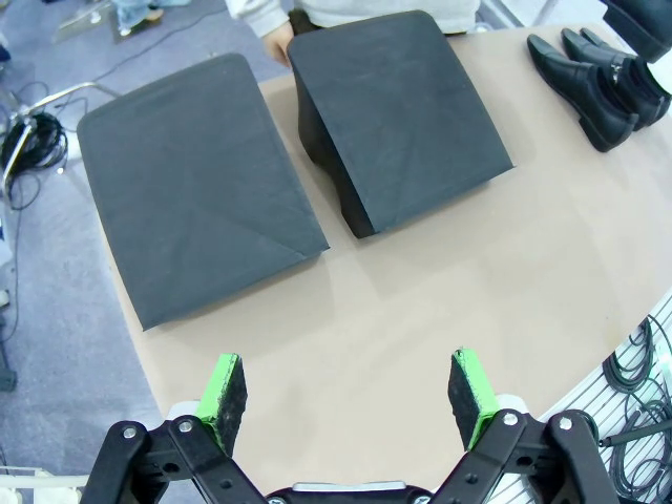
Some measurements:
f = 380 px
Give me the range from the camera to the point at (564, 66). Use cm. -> 53.2 cm.
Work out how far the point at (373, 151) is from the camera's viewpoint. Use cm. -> That's 40.9 cm.
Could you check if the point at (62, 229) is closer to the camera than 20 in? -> no
